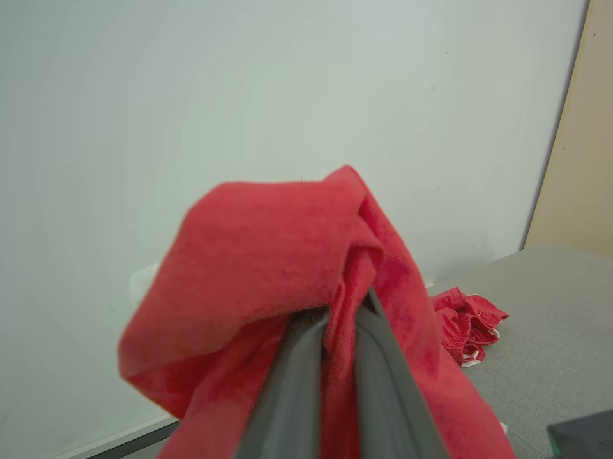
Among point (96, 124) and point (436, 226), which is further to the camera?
point (436, 226)

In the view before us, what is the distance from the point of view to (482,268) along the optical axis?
847 millimetres

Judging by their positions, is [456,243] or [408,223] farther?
[456,243]

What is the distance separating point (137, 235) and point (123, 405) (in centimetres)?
37.9

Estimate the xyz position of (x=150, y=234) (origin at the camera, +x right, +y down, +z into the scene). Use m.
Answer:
(-0.293, 0.010, 0.603)

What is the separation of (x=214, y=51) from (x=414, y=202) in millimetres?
705

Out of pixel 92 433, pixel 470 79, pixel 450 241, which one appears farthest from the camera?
pixel 450 241

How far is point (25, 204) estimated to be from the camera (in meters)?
0.49

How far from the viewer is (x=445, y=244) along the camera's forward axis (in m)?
1.16

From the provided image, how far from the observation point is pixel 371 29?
2.436ft

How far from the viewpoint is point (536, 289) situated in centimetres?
71.3

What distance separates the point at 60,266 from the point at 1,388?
0.786 feet

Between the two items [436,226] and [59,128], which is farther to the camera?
[436,226]

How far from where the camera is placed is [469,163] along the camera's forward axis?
110.2 centimetres

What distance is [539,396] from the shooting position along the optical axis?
43.6 cm

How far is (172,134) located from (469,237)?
1.15 meters

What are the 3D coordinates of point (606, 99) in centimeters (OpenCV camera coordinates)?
(126.4, -55.4, 118.9)

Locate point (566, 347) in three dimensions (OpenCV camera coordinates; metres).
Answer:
(0.482, 0.219, 0.518)

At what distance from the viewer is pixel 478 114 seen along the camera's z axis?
1.06m

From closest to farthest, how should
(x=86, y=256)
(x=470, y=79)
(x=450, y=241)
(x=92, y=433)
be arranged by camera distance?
(x=86, y=256) < (x=92, y=433) < (x=470, y=79) < (x=450, y=241)

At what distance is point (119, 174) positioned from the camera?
21.70 inches

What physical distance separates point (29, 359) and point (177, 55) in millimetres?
588

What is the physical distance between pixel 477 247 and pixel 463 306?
87.9 centimetres
